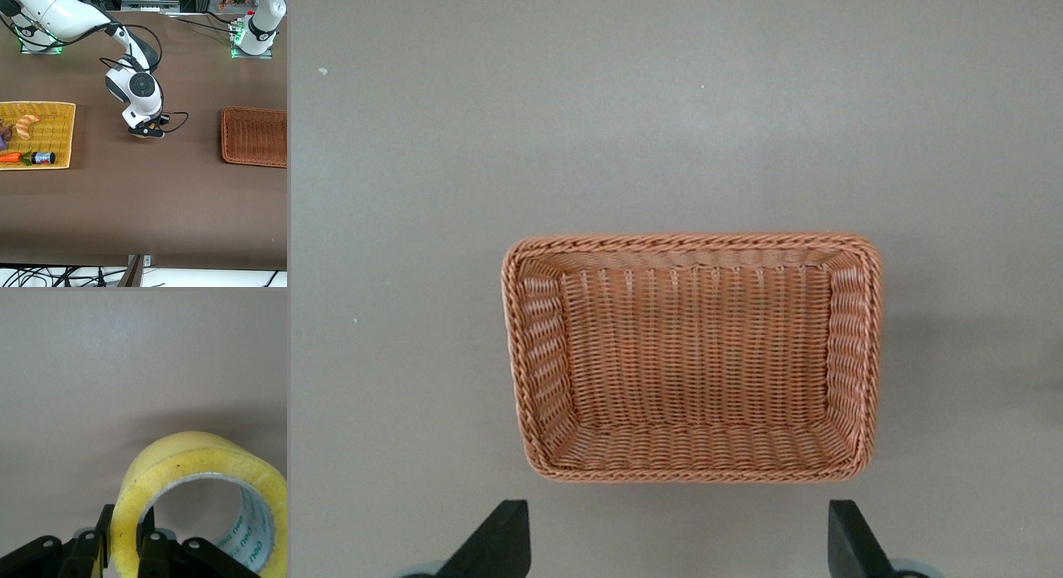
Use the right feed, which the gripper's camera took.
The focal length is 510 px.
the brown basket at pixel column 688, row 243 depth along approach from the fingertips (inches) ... 12
